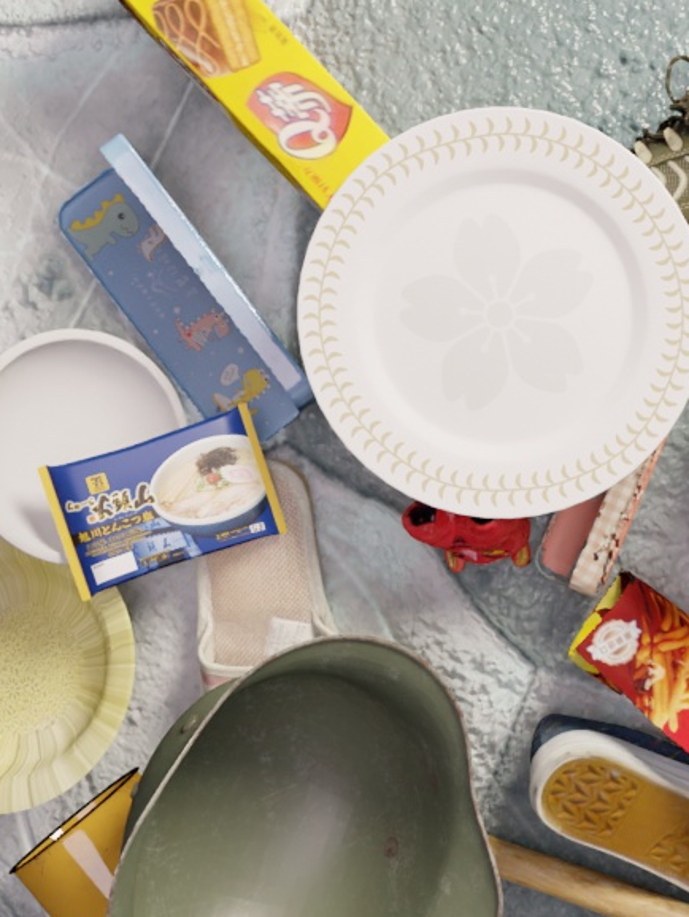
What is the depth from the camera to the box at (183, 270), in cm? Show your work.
Edges: (90, 181), (279, 431)
Actual size across the line of sight ≈ 20.1 cm
Size in pixels = √((279 − 90)² + (431 − 181)²) = 313 px
Focal length ≈ 1460 px
Depth = focal length × actual size / size in pixels = 1460 × 20.1 / 313 = 93.8 cm
